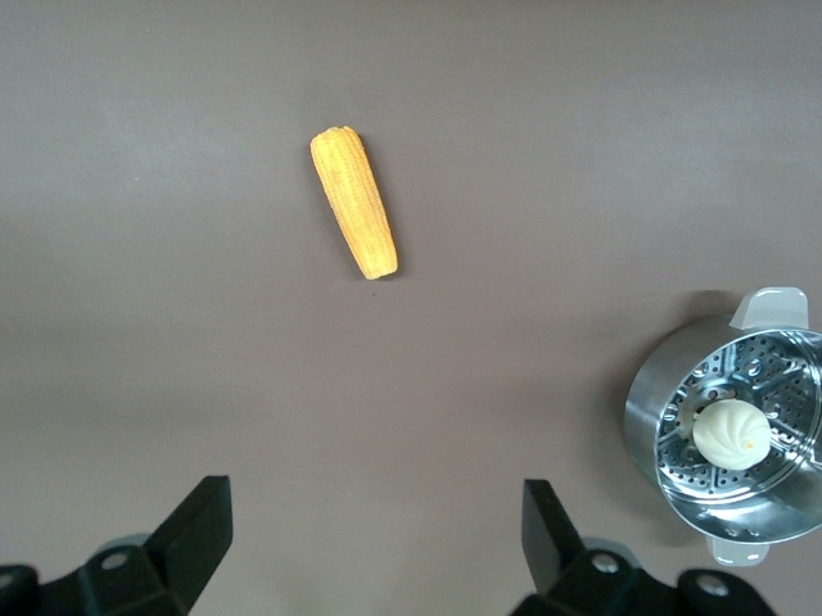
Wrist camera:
> Check the distance from my fingertips to the corn seen at (338, 153).
15.1 inches
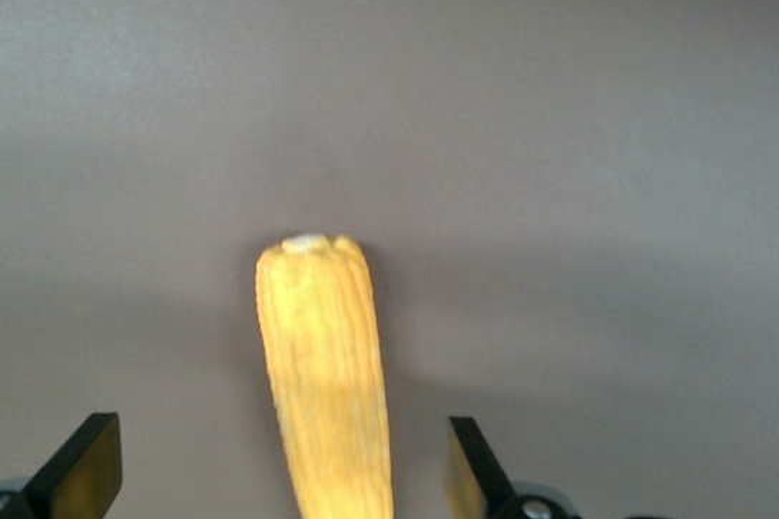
> Check the distance from my fingertips to the corn seen at (315, 307).
2.8 inches
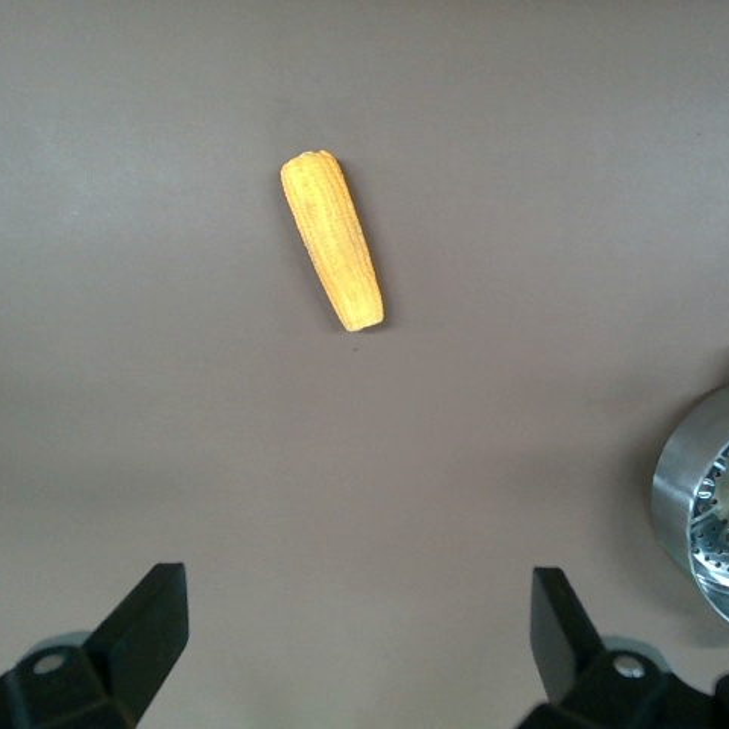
> Check the distance from my fingertips to the corn seen at (313, 181).
15.1 inches
